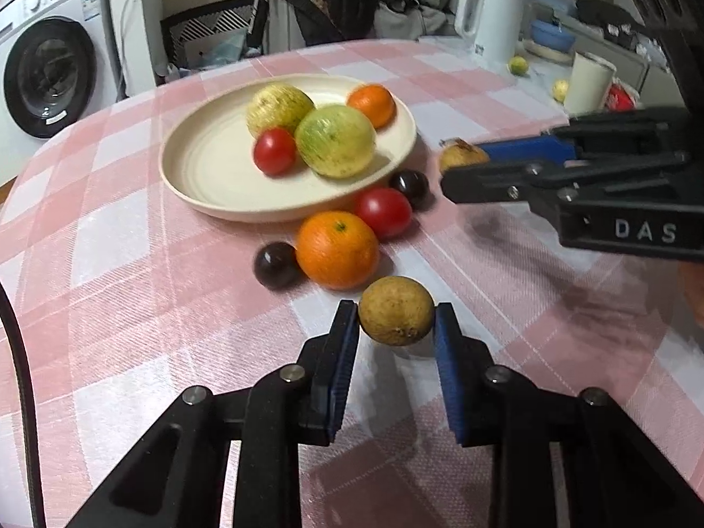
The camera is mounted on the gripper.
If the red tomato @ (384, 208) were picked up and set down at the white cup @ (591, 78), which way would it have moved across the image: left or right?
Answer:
right
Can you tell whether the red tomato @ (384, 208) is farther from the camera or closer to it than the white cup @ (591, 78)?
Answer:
closer
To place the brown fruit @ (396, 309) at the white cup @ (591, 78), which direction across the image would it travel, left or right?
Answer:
right
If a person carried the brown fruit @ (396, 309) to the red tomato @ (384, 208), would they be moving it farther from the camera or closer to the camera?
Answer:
farther
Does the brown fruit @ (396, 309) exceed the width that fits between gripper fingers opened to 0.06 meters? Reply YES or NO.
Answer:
NO
